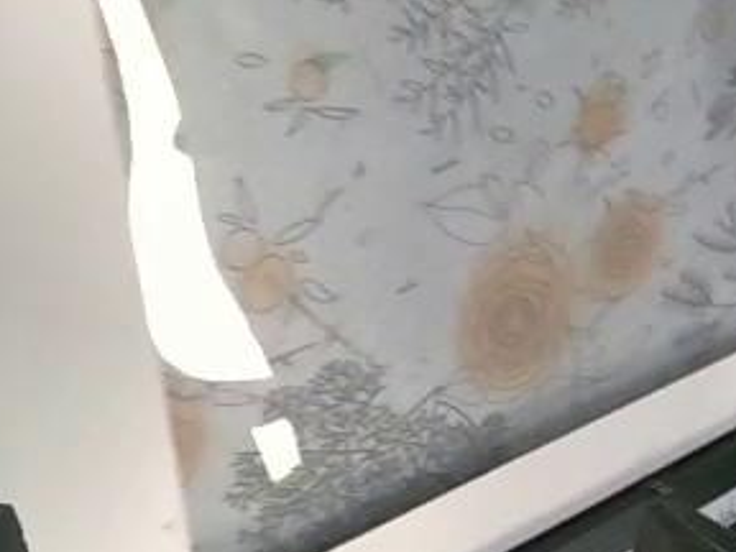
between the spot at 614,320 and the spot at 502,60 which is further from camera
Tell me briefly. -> That's the spot at 614,320.
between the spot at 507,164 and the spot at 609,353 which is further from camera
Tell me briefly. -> That's the spot at 609,353.
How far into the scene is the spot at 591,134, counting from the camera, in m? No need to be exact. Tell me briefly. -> Roughly 0.28 meters from the viewpoint.
